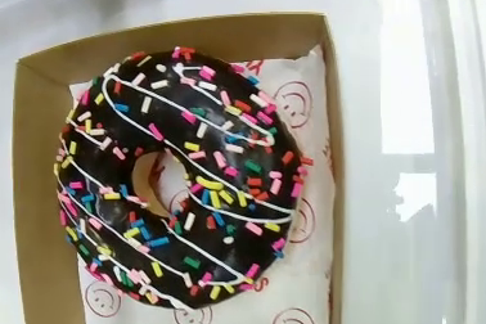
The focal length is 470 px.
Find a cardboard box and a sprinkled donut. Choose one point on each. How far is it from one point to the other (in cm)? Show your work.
Cardboard box: pixel (252, 36), depth ≈ 15.6 cm
Sprinkled donut: pixel (189, 104), depth ≈ 14.4 cm
Difference in the image plane ≈ 3.5 cm
Depth difference = 15.6 − 14.4 = 1.2 cm
Straight-line distance = √(difference in the image plane² + depth difference²) = √(3.5² + 1.2²) = 3.7 cm
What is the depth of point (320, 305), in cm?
17.9
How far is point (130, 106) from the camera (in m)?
0.148
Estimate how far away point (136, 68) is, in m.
0.149
